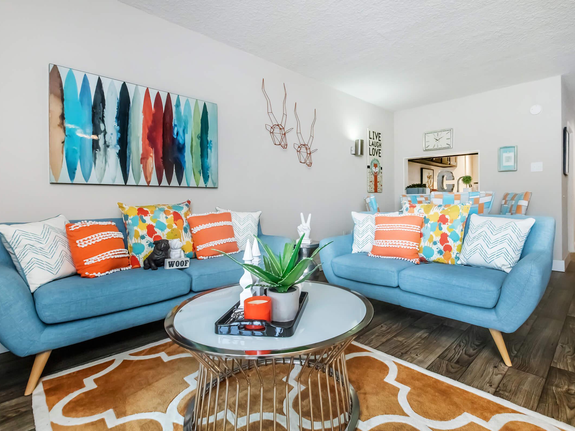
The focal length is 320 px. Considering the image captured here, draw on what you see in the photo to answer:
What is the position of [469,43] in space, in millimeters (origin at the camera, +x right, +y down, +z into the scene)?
(1840, -1740, 3210)

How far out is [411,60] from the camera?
3587 millimetres

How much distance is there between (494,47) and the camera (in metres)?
3.30

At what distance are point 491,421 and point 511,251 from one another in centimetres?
112

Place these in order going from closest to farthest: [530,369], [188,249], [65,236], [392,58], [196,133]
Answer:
[530,369] < [65,236] < [188,249] < [196,133] < [392,58]

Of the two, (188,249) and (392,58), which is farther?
(392,58)

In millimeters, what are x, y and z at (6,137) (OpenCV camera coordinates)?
(-1838, -510, 2095)

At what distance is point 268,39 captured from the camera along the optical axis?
314 centimetres

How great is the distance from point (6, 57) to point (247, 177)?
6.75 feet

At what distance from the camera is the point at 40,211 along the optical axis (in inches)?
87.8

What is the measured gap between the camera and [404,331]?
7.32ft

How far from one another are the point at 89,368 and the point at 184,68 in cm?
252

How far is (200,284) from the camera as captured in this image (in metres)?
2.20

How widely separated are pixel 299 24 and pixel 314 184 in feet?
6.25

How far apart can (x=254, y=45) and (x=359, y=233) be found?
2195 mm

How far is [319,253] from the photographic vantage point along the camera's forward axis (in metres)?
2.95

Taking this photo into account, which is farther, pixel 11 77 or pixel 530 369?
pixel 11 77

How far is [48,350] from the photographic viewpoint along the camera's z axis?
164 centimetres

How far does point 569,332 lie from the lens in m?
2.21

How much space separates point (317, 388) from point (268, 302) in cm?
66

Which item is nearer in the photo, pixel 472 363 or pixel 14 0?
pixel 472 363

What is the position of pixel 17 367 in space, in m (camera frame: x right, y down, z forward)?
(-1.56, 0.88, 1.85)

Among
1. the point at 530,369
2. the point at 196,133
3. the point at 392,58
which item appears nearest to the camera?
the point at 530,369
